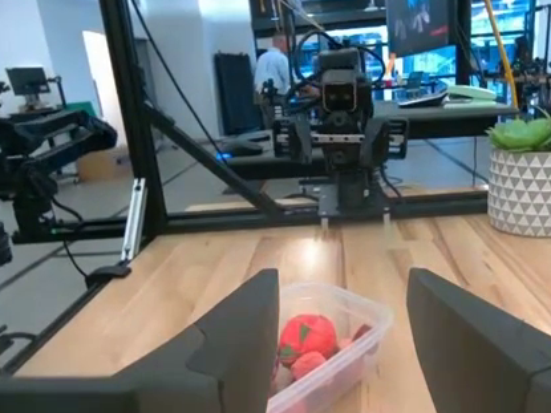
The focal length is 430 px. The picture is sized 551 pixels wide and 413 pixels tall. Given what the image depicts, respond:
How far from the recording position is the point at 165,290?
0.582 m

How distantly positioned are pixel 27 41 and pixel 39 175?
409.7cm

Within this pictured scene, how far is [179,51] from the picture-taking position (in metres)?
4.705

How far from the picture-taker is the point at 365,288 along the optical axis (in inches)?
20.49

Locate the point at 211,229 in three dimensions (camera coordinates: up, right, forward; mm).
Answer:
(-41, -114, 793)

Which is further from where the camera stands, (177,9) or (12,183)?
(177,9)

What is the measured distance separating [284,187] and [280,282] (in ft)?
1.752

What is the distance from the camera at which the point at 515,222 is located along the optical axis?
0.613 meters

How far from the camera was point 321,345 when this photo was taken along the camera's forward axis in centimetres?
35.5

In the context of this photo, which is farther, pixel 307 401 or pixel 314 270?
pixel 314 270

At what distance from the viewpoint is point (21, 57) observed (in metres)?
4.144

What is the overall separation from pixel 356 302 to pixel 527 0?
16.751 ft

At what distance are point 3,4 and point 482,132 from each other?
4.559 meters

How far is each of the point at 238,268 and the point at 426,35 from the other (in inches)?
30.49

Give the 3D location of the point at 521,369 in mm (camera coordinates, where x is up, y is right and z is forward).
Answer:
(-23, 35, 59)

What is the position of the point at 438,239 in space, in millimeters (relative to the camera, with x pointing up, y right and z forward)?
(-51, 250, 640)

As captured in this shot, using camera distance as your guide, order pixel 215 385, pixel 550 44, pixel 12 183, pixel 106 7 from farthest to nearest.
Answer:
pixel 550 44 → pixel 12 183 → pixel 106 7 → pixel 215 385

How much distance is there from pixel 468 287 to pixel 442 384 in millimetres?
455

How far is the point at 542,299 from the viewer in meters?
0.447

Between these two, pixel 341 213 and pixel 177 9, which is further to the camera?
pixel 177 9

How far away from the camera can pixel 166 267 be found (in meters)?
0.658

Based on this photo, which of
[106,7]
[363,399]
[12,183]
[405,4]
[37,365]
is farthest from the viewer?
[405,4]

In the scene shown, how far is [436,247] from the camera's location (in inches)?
24.19
